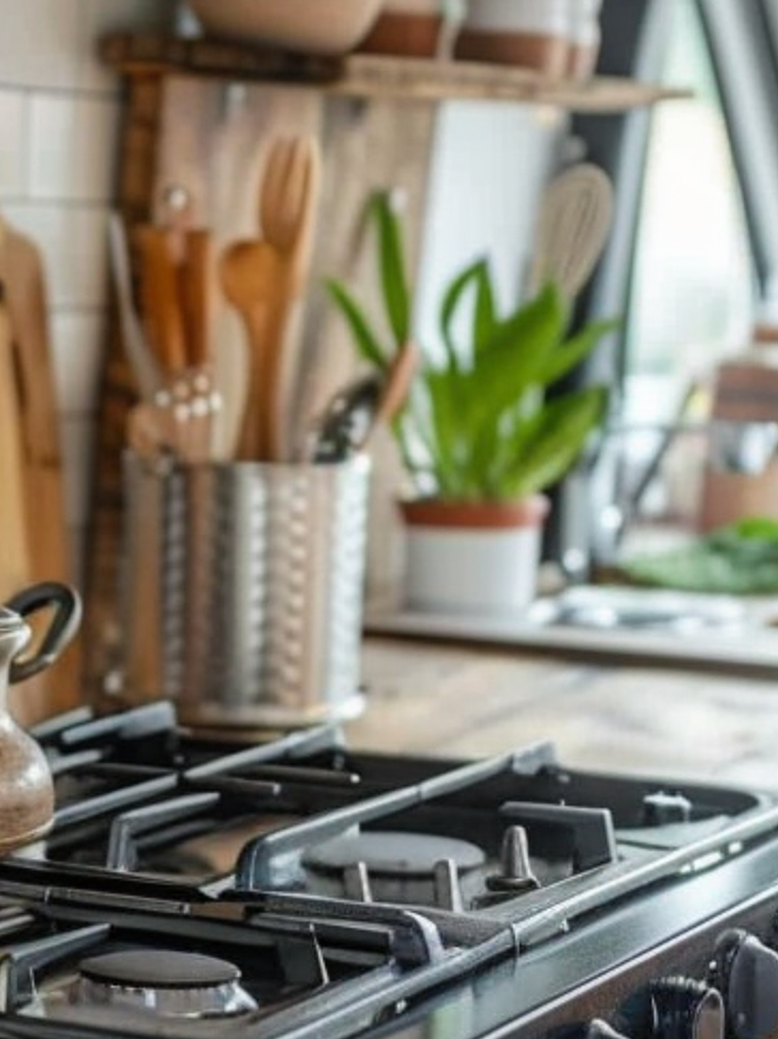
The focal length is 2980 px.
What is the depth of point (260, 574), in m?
2.426
